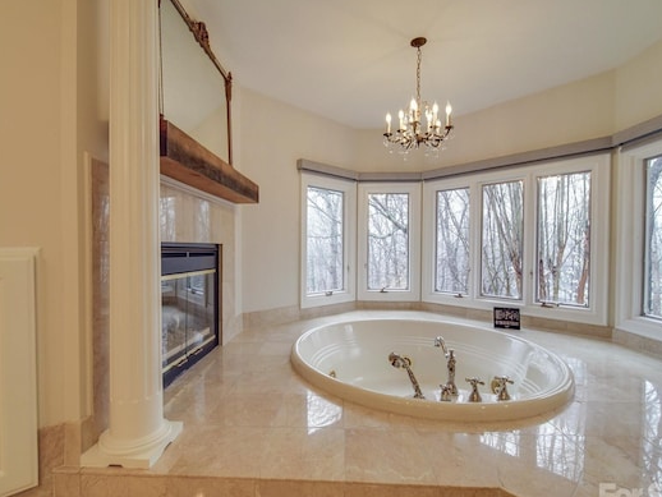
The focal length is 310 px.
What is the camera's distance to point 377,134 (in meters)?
3.58

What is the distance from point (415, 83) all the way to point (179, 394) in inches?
114

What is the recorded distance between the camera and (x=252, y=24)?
1936 mm

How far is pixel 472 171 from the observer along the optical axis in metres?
3.19

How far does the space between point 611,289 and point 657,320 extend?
1.13 feet

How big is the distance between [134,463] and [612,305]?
3311 millimetres

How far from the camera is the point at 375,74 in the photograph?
2529mm

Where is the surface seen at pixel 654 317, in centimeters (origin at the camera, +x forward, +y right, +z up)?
(229, 234, -50)

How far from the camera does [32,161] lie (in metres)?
0.99

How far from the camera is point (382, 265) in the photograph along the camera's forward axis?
142 inches

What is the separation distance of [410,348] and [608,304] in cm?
161

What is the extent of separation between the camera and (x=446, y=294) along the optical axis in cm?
341

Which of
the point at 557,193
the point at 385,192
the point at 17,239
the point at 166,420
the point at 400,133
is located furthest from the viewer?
the point at 385,192

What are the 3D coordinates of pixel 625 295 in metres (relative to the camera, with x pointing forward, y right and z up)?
(2.43, 2.26, -0.37)

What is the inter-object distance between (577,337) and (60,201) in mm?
3467

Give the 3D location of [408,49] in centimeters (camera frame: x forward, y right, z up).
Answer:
(220, 54, 141)

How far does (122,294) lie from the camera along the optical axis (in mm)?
1048

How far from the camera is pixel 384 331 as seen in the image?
9.26 ft

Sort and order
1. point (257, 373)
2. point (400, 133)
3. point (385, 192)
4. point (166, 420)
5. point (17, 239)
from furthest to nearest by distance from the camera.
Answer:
point (385, 192) > point (400, 133) > point (257, 373) > point (166, 420) > point (17, 239)

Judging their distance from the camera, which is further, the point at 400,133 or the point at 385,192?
the point at 385,192

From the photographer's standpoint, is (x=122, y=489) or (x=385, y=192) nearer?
(x=122, y=489)

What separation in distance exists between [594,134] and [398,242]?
1.92m

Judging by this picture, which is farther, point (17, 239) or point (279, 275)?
point (279, 275)
